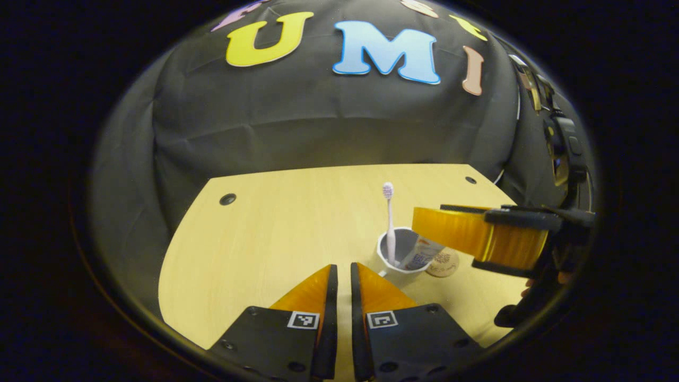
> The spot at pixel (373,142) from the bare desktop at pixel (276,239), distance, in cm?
about 48.1 centimetres
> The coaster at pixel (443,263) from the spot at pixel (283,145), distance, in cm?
about 61.5 centimetres
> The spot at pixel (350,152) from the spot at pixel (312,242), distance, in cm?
about 39.5 centimetres
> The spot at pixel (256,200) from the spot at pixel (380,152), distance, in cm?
about 46.8 centimetres
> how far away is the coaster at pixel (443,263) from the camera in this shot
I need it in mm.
about 279 millimetres
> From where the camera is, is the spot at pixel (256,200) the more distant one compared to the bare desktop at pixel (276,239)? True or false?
true
